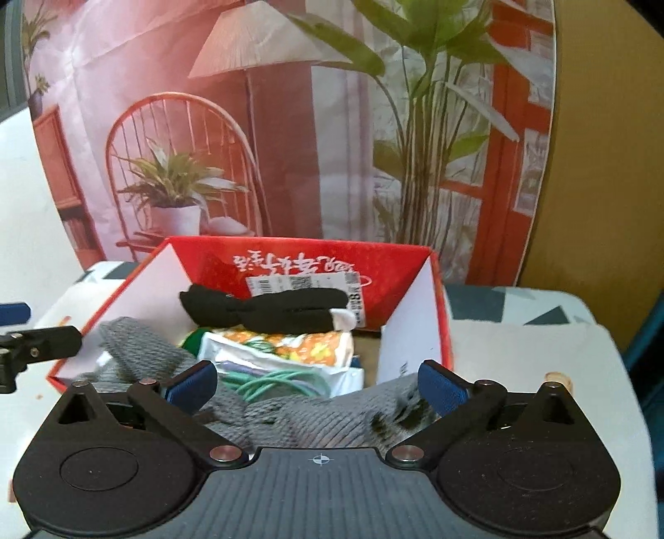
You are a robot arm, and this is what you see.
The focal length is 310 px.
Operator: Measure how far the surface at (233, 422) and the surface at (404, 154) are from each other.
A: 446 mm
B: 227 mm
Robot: A
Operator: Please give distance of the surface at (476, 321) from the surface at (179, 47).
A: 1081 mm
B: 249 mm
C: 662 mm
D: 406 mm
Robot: C
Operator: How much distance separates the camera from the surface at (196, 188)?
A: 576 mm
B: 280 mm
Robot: A
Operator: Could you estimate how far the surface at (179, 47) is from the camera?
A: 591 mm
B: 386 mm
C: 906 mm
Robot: B
